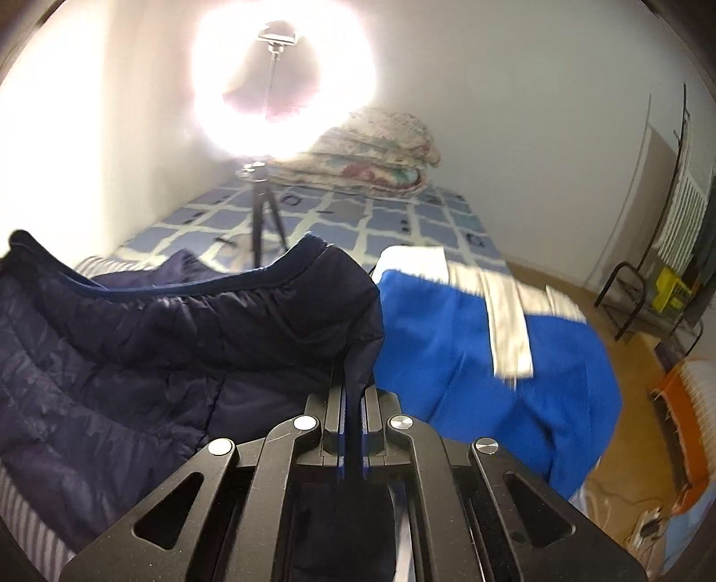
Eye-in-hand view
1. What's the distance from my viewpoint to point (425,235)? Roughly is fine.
71 centimetres
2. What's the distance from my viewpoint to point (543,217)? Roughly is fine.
119 centimetres
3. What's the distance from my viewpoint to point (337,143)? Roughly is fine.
78 centimetres
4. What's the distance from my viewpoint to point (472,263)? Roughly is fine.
64 centimetres
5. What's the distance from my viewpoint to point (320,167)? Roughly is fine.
83 centimetres
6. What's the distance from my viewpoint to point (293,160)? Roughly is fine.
82 centimetres
